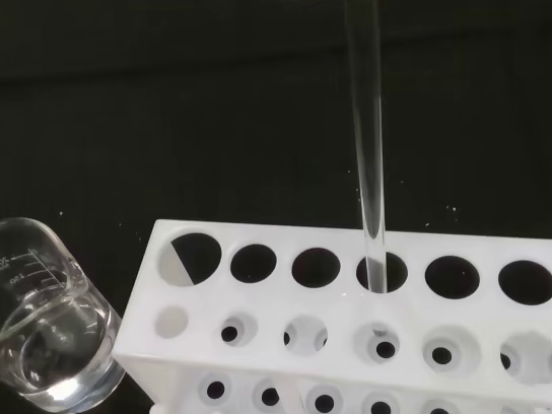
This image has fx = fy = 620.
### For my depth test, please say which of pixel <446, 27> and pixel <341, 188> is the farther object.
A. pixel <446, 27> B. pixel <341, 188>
A

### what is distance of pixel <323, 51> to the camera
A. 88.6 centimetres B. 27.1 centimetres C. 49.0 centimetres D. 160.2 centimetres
C

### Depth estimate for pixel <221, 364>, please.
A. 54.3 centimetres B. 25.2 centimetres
B

